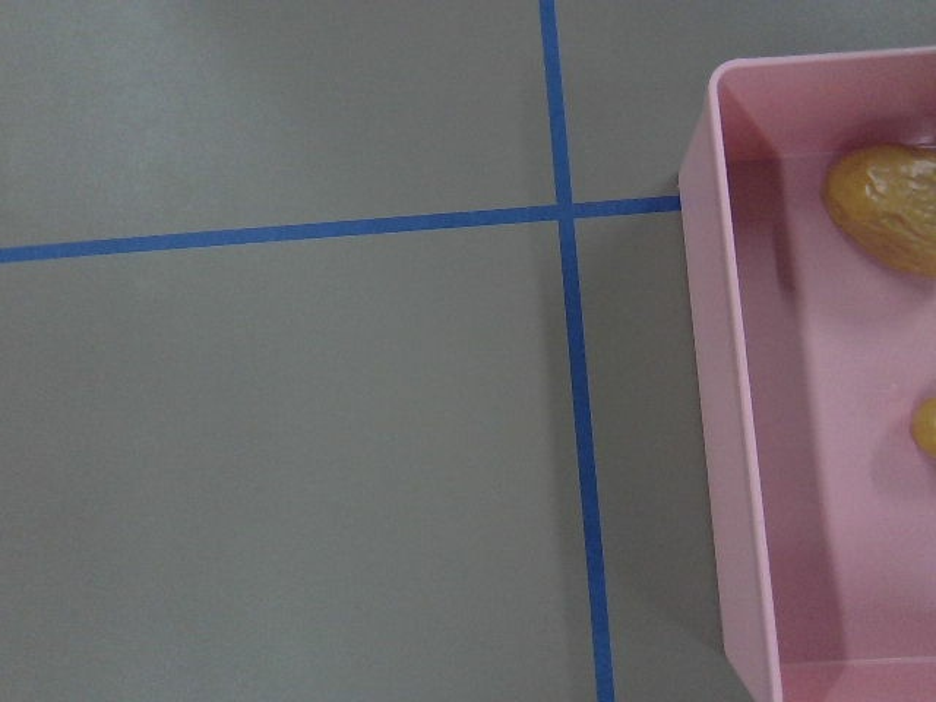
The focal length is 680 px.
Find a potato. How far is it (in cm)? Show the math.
Location: (884, 204)
Edges: (879, 146), (879, 261)
Span in pixels = 261 − 146 = 115 px
Real span ≈ 6.2 cm
Distance = focal length × real span / span in pixels = 680 × 6.2 / 115 = 36.7 cm
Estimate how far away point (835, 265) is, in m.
0.401
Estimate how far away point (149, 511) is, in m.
0.410
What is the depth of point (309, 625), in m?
0.398
